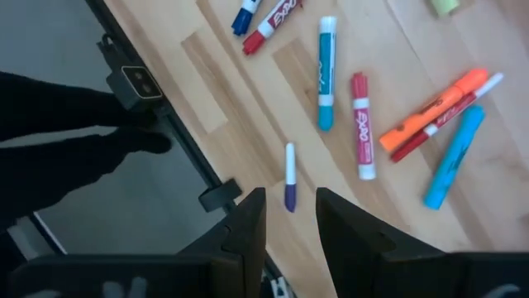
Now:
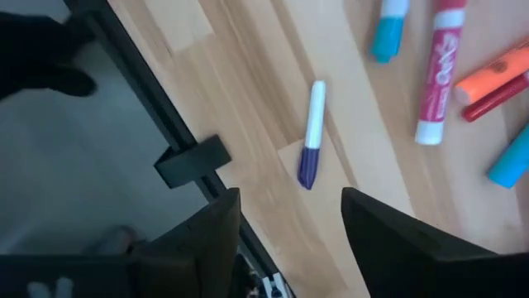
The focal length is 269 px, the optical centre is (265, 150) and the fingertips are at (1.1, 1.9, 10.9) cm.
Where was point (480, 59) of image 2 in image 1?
[391, 124]
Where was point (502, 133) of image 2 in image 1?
[428, 169]
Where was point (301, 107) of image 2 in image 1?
[282, 159]
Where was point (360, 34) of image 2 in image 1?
[312, 114]
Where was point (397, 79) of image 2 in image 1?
[340, 140]
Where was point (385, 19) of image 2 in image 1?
[321, 107]
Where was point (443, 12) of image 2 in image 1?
[356, 99]
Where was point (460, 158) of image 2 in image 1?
[399, 188]
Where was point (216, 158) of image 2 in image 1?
[233, 192]
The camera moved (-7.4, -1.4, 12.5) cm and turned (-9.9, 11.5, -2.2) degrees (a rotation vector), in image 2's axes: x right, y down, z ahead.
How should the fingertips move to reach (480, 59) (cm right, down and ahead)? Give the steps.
Same point in image 1: (391, 124)
Lens distortion: small
Corrected for the turn = (391, 124) rotated by (9.9, -11.5, 2.2) degrees = (334, 83)
Shift in x = 334 - 480 = -146 px
Pixels from centre = 334 - 265 = 69 px
Depth = (focal length × move right - pixels from centre × move ahead) / shift = (269 × (-7.4) - 69 × 12.5) / (-146) = (-1990.6 - 862.5) / (-146) = -2853.1 / (-146) = 19.5 cm
Right of the camera ≈ 15.8 cm
Down from the camera ≈ -6.7 cm
Offset = (right, down, depth) - fingertips = (15.8, -6.7, 19.5) - (1.1, 1.9, 10.9) = (14.7, -8.6, 8.6) cm
Between the fingers? no
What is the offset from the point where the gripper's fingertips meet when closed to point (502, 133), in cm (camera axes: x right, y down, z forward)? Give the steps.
Same point in image 1: (428, 169)
Lens distortion: small
Corrected for the turn = (428, 169) rotated by (9.9, -11.5, 2.2) degrees = (362, 127)
Shift in x = 362 - 502 = -140 px
Pixels from centre = 362 - 265 = 97 px
Depth = (focal length × move right - pixels from centre × move ahead) / shift = (269 × (-7.4) - 97 × 12.5) / (-140) = (-1990.6 - 1212.5) / (-140) = -3203.1 / (-140) = 22.9 cm
Right of the camera ≈ 20.5 cm
Down from the camera ≈ -1.5 cm
Offset = (right, down, depth) - fingertips = (20.5, -1.5, 22.9) - (1.1, 1.9, 10.9) = (19.4, -3.4, 12.0) cm
Between the fingers? no
